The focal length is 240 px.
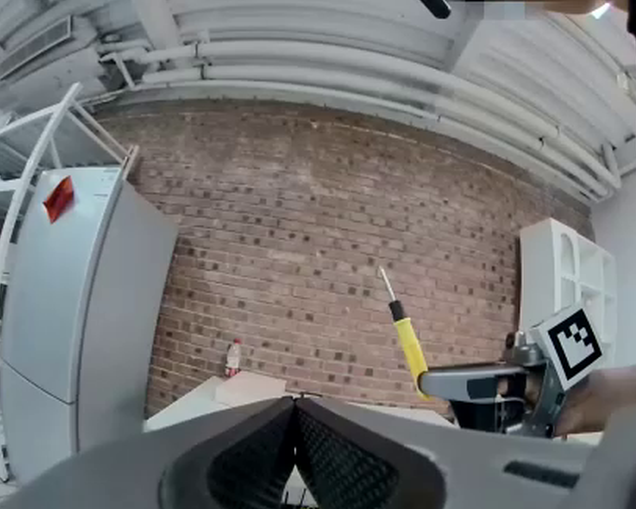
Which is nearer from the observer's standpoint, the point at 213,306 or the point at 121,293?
the point at 121,293

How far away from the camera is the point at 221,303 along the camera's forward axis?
3.791ft

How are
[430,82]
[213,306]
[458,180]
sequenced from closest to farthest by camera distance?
1. [213,306]
2. [430,82]
3. [458,180]

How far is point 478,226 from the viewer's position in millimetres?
1471

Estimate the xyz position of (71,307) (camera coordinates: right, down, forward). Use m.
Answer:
(-0.801, 0.152, 0.516)

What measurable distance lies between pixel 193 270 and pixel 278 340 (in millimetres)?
605

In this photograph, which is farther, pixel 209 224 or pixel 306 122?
pixel 306 122

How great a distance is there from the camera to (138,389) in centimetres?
85.3

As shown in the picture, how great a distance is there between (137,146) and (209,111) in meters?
0.554

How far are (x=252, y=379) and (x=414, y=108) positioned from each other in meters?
1.872

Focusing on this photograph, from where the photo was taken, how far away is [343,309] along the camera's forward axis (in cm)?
121.6

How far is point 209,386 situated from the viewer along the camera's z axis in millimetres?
902

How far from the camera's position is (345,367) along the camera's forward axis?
1.139 meters

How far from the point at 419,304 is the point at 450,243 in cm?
44.8

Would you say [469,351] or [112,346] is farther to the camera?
[469,351]

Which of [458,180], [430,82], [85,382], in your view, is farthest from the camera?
[458,180]

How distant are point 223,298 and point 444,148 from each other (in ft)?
5.917

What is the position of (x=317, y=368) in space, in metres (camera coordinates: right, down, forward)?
(0.005, 0.584, 1.121)

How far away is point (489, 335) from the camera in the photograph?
1.287 metres

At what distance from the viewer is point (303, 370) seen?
1.111 meters

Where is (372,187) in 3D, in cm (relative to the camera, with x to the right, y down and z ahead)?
(32.8, -40.9, 142.2)

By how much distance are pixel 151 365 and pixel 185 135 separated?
149.5 centimetres

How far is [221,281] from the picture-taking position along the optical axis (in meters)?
1.185
